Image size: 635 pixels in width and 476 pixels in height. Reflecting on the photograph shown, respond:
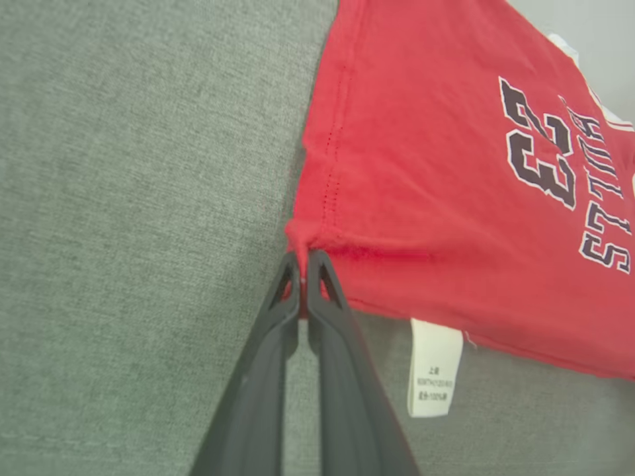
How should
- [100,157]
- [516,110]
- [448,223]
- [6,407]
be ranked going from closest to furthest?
[6,407], [100,157], [448,223], [516,110]

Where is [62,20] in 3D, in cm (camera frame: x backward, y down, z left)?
(-11.3, -8.2, 9.5)

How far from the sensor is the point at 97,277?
0.338 ft

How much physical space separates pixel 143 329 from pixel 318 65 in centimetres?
14.7

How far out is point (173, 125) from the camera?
0.408ft

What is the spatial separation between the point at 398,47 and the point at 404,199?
0.101 meters

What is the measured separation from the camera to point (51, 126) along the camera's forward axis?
10.5 cm

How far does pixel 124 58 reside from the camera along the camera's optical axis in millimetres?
121

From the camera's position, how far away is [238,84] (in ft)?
0.463

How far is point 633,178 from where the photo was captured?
0.347m

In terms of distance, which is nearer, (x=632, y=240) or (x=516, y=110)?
(x=516, y=110)

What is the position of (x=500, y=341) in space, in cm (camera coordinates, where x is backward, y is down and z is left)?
(-18.5, 6.0, -10.5)

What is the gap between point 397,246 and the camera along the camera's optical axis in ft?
0.507

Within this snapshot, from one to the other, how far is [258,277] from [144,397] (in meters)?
0.058

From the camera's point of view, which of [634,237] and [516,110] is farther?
[634,237]

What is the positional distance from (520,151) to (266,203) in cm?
20.1

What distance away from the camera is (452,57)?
22.5 centimetres

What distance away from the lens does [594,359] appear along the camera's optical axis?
21.5 centimetres

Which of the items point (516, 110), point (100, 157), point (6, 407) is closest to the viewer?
point (6, 407)

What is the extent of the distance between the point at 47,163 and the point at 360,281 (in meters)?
0.126

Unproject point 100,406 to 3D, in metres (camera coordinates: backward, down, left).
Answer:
(-0.097, 0.055, 0.071)

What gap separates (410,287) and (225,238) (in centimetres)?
8.9

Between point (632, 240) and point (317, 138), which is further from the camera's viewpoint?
point (632, 240)
